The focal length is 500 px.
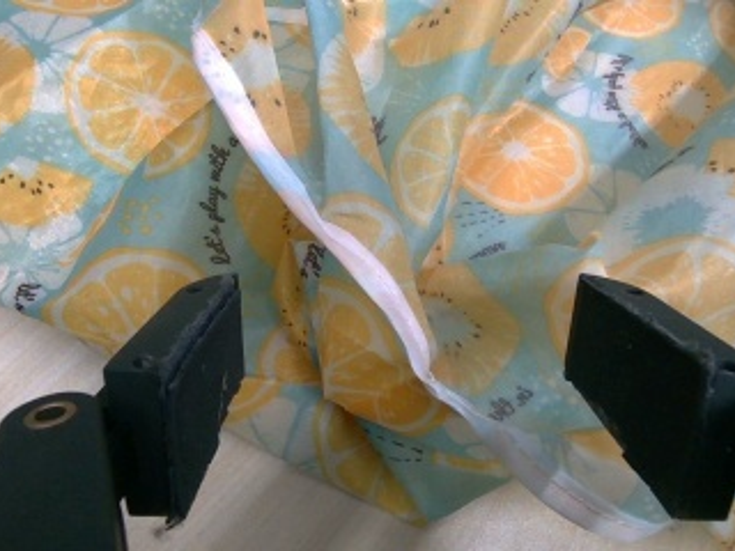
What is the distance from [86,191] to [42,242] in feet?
0.07

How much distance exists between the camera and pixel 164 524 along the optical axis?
0.13 metres

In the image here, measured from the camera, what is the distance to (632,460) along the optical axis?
8.2cm

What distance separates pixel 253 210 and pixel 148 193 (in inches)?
1.17

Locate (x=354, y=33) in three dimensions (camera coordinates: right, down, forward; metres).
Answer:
(-0.004, -0.082, 0.169)

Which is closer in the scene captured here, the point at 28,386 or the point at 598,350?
the point at 598,350

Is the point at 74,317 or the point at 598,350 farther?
the point at 74,317

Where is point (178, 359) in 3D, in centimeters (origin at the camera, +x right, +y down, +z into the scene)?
(-2.6, 1.1, 6.8)

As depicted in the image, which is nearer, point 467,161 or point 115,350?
point 115,350

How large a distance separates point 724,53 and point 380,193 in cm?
19.3

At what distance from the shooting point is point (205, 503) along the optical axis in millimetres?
133

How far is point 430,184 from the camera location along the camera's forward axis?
0.14 m

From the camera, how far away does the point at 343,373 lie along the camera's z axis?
12.1 centimetres

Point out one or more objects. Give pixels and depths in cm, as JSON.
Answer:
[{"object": "fruit-print bag", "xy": [517, 148], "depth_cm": 18.4}, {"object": "white drawstring", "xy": [336, 230], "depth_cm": 10.8}]

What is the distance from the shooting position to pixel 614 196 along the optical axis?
17.9 centimetres

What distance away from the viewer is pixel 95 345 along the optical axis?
5.19 inches

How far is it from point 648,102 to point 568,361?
0.486 feet

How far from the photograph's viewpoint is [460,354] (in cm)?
13.8
